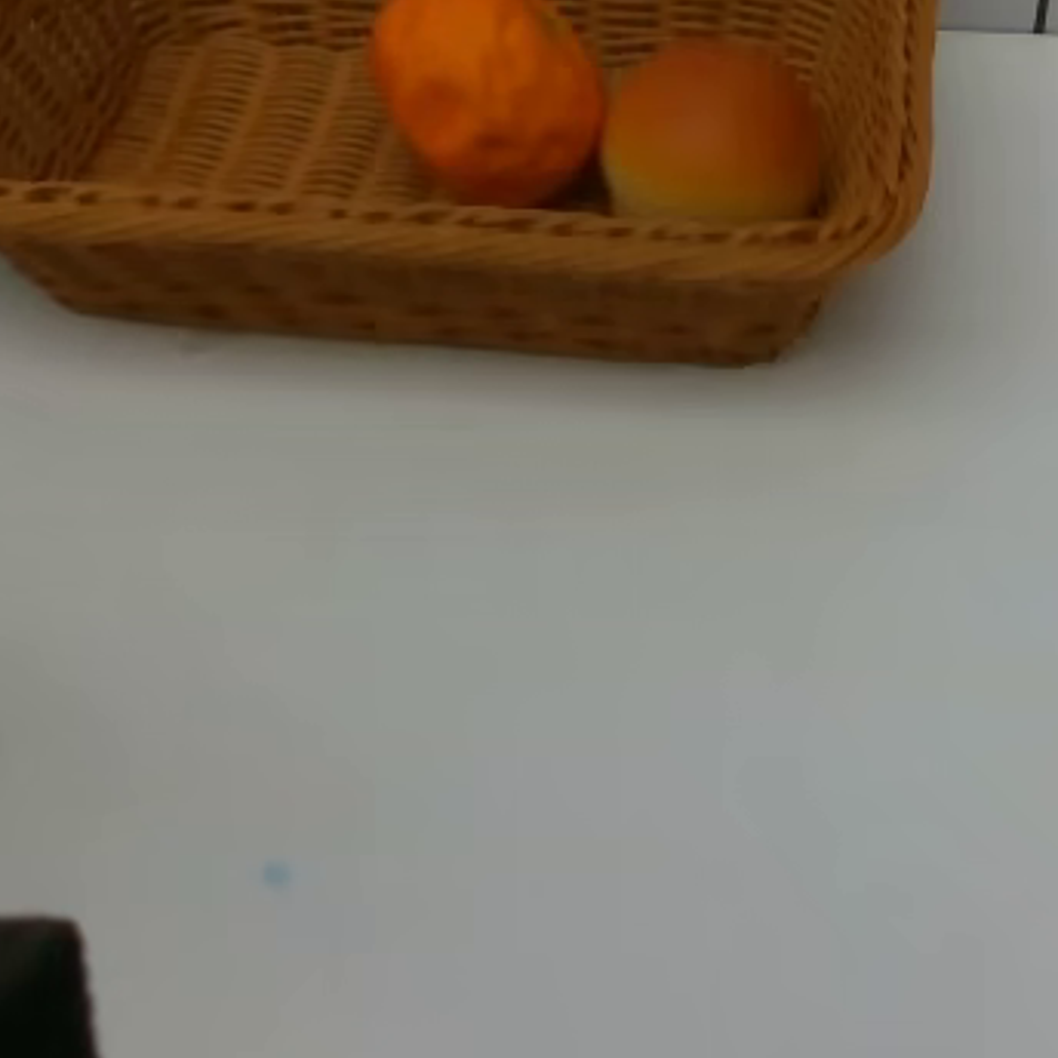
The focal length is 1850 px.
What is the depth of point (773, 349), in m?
0.494
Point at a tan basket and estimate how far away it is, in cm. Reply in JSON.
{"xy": [139, 109], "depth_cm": 57.8}
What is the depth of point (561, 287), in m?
0.474
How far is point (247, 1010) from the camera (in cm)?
37.2
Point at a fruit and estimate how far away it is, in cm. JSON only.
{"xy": [490, 81], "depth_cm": 50.0}
